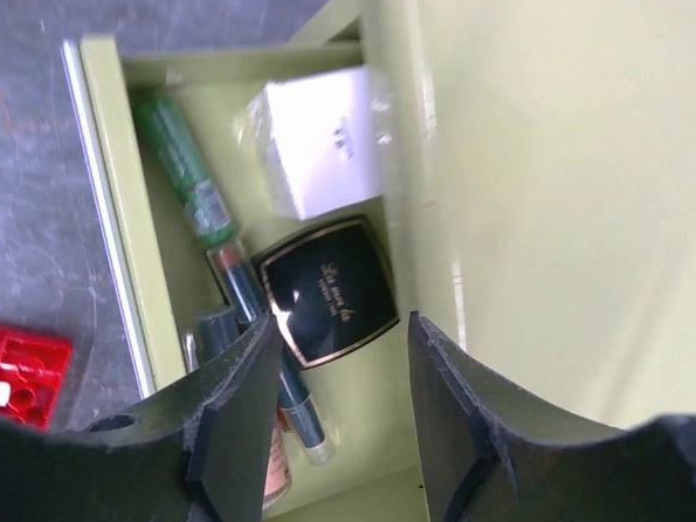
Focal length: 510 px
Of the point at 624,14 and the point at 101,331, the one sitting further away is the point at 101,331.
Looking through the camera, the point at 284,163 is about 21.3 cm away.
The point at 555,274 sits 19.8 cm from the camera.
